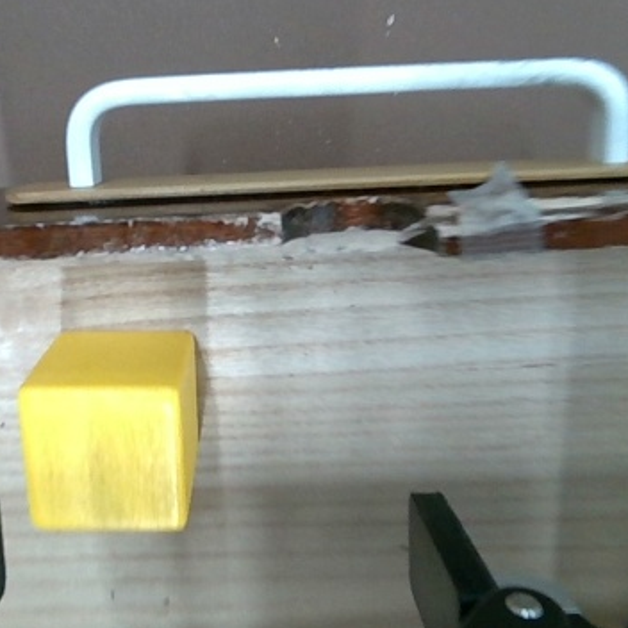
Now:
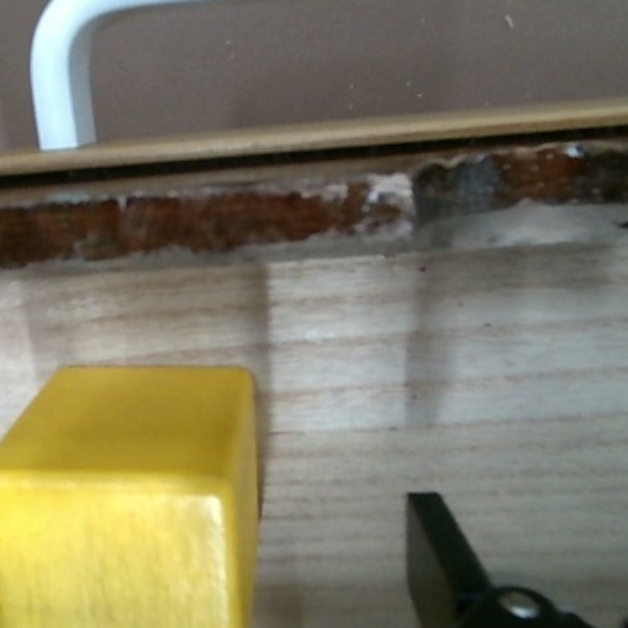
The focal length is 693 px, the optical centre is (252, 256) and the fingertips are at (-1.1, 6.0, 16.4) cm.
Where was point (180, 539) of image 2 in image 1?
[147, 427]
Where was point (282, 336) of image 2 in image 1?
[217, 311]
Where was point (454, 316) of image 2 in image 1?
[331, 300]
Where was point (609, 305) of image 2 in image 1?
[429, 294]
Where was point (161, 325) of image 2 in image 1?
[136, 302]
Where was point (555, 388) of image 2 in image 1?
[397, 349]
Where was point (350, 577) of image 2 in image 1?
[261, 481]
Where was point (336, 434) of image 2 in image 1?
[252, 379]
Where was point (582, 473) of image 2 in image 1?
[416, 407]
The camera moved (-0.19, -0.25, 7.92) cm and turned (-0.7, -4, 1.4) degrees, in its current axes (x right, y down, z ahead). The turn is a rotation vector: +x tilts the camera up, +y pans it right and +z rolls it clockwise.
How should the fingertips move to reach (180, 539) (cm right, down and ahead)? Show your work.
In image 1: (147, 427)
Lens distortion: small
Without the rotation = (147, 427) rotated by (0.7, 4, -1.4) degrees = (200, 419)
Shift in y = 419 - 539 = -120 px
Pixels from centre = 419 - 256 = 163 px
Depth = (focal length × move down - pixels from centre × move ahead) / shift = (693 × (-0.25) - 163 × 7.92) / (-120) = (-173.25 - 1290.96) / (-120) = -1464.21 / (-120) = 12.2 cm
Right of the camera = (x - centre x) × depth / focal length = (180 - 252) × 12.2 / 693 = -1.3 cm
Down from the camera = (y - centre y) × depth / focal length = (539 - 256) × 12.2 / 693 = 5.0 cm
From the fingertips = (right, down, depth) - fingertips = (-1.3, 5.0, 12.2) - (-1.1, 6.0, 16.4) = (-0.2, -1.0, -4.2) cm
If I closed now, would that point be between the fingertips? maybe
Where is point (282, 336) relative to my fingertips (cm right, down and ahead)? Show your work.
In image 1: (217, 311)
Lens distortion: small
Without the rotation = (217, 311) rotated by (0.7, 4, -1.4) degrees = (267, 303)
Shift in y = 303 - 336 = -33 px
Pixels from centre = 303 - 256 = 47 px
Depth = (focal length × move down - pixels from centre × move ahead) / shift = (693 × (-0.25) - 47 × 7.92) / (-33) = (-173.25 - 372.24) / (-33) = -545.49 / (-33) = 16.5 cm
Right of the camera = (x - centre x) × depth / focal length = (282 - 252) × 16.5 / 693 = 0.7 cm
Down from the camera = (y - centre y) × depth / focal length = (336 - 256) × 16.5 / 693 = 1.9 cm
From the fingertips = (right, down, depth) - fingertips = (0.7, 1.9, 16.5) - (-1.1, 6.0, 16.4) = (1.8, -4.1, 0.1) cm
If I closed now, would that point be between the fingertips? no
